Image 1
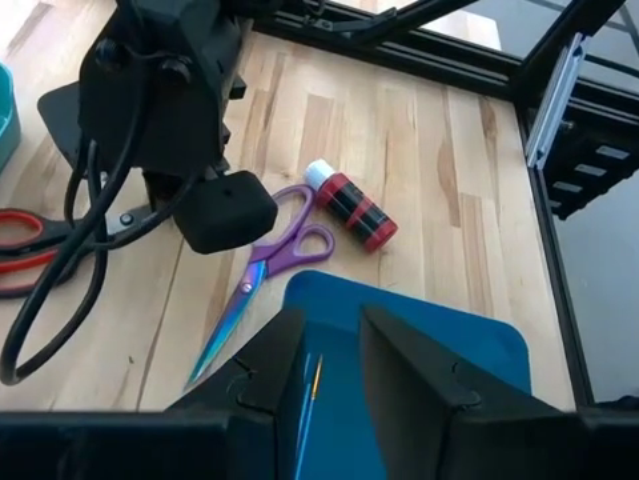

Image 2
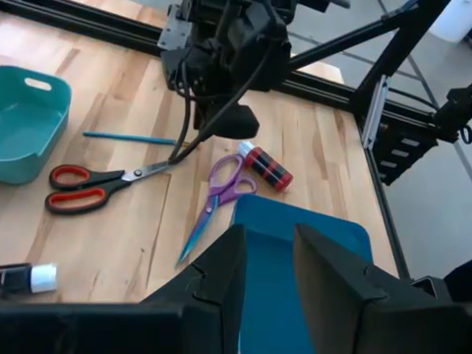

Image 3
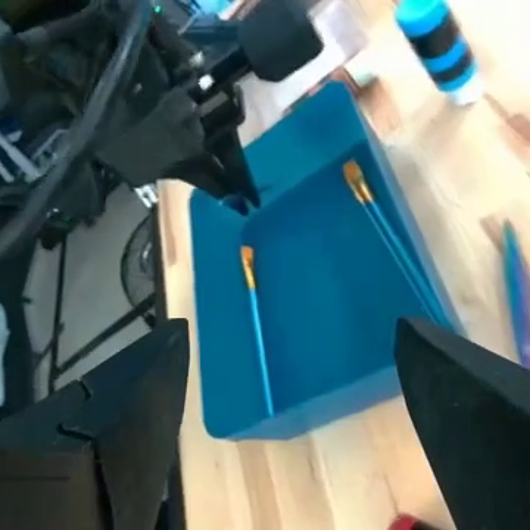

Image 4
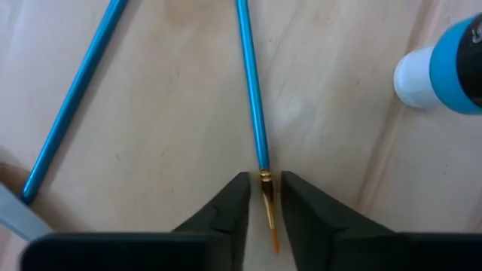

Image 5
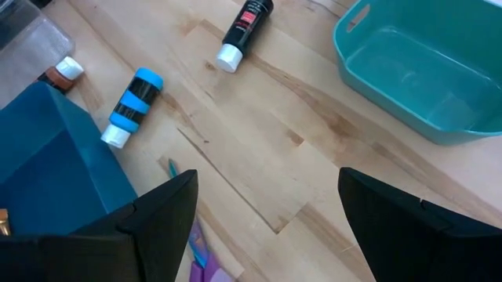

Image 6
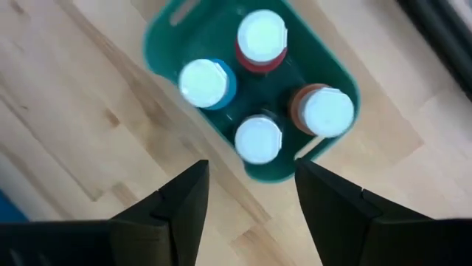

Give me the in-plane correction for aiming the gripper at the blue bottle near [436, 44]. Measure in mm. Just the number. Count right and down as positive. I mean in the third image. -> +114, -80
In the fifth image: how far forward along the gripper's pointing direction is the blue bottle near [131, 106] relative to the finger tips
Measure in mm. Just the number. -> 197
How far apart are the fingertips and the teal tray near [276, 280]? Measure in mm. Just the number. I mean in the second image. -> 328
